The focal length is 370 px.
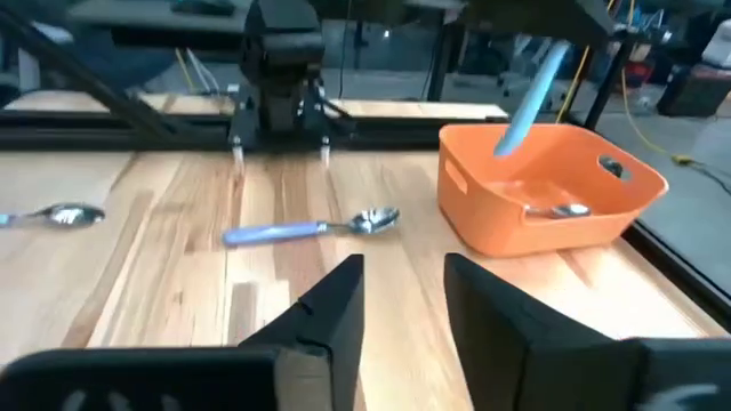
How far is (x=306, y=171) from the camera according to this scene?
445mm

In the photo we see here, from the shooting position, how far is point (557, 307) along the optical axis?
1.029ft

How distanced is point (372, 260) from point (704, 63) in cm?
558.1

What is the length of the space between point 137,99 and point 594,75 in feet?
12.635

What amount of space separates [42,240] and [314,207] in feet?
0.768

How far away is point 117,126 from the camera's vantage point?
1.453 ft

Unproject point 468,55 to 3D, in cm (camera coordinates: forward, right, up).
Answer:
(357.2, 93.6, 146.4)

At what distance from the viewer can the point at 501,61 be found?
3.543 meters

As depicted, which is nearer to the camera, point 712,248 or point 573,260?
point 573,260

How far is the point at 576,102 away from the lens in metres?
3.287

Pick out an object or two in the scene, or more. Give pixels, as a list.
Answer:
- light-blue handle [528,97]

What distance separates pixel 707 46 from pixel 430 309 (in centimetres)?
575.7

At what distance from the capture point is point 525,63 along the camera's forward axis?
341.7cm

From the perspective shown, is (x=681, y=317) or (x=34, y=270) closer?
(x=34, y=270)

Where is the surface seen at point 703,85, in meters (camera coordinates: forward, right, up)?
(3.378, 3.050, 1.120)

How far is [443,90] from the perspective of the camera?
10.953ft

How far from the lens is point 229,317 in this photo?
270mm

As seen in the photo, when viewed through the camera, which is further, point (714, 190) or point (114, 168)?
point (714, 190)
